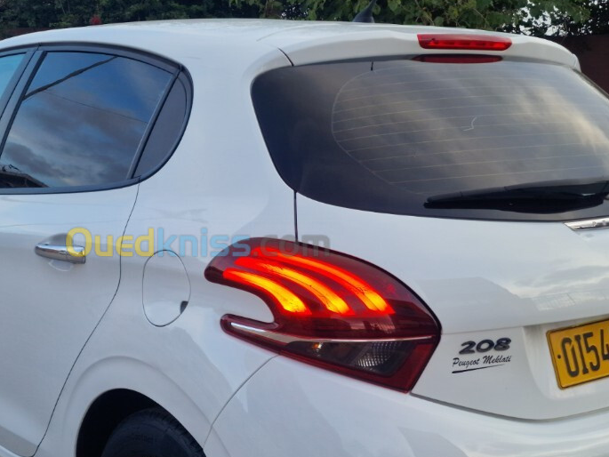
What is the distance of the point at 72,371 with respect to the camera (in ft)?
8.19

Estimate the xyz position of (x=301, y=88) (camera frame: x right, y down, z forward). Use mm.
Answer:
(-10, -328, 2315)

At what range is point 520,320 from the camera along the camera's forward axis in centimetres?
205

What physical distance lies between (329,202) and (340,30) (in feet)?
2.27

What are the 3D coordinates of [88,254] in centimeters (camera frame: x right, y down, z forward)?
(-55, 7, 247)

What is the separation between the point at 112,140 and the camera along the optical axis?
2.64 meters

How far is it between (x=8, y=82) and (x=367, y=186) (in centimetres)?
162

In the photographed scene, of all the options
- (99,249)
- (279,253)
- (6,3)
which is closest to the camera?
(279,253)

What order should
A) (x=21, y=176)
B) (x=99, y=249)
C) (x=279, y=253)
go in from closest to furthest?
(x=279, y=253), (x=99, y=249), (x=21, y=176)

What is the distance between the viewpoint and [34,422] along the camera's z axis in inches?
107

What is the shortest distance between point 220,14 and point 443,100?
14.6 meters

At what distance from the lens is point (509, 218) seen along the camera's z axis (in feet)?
7.13

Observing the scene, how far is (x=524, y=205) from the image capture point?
2.23m

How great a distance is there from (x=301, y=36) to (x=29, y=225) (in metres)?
0.94

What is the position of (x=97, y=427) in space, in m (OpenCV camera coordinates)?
(-0.54, 0.52, 2.49)

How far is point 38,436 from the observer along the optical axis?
2.70 meters

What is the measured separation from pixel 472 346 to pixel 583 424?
32cm

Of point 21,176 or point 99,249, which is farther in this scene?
point 21,176

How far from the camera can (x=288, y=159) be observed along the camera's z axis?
2166 mm

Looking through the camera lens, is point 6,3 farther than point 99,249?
Yes

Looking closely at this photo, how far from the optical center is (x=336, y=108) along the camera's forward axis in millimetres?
2285

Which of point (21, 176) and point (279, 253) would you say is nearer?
point (279, 253)

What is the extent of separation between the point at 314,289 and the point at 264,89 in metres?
0.56
